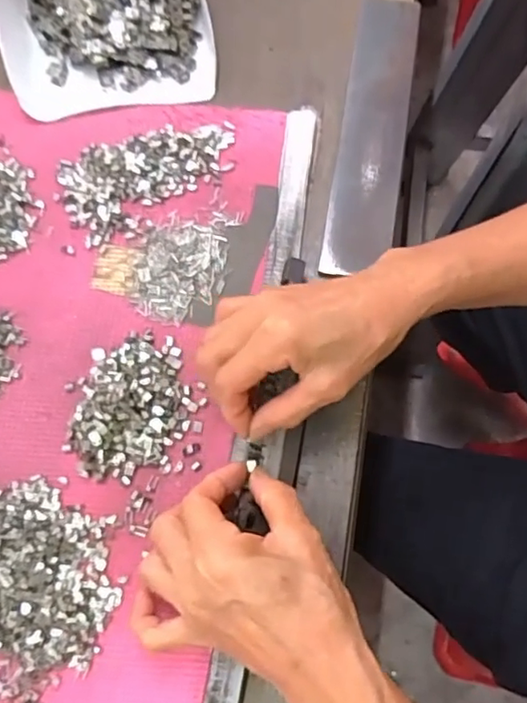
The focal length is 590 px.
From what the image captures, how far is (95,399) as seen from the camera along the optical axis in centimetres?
39.4

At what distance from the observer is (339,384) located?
325mm

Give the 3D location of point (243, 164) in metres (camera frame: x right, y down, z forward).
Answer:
(-0.008, -0.134, 0.447)

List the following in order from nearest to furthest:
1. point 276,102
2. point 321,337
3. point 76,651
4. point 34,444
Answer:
point 321,337 < point 76,651 < point 34,444 < point 276,102

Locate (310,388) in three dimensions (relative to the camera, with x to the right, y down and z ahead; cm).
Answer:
(2.9, 2.2, 32.7)

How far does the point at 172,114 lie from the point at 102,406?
0.233 m

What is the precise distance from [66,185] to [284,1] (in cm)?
23.7

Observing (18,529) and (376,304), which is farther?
(18,529)

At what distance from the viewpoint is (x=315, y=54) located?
0.486m

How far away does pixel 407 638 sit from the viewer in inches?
37.03

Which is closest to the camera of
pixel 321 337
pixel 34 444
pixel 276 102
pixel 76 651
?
pixel 321 337

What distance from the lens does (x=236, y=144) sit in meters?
0.454

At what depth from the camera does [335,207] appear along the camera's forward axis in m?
0.422

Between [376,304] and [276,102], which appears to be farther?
[276,102]

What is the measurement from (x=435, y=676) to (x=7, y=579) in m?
0.803

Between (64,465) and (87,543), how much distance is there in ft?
0.170

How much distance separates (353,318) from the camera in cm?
31.2

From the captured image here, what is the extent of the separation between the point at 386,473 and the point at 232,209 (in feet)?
0.977

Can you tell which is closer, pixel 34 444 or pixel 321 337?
pixel 321 337

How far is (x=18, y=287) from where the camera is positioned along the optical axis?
44.2 centimetres

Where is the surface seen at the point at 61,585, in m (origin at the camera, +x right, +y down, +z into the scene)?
(-0.113, 0.139, 0.361)

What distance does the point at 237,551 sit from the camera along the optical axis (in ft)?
0.936
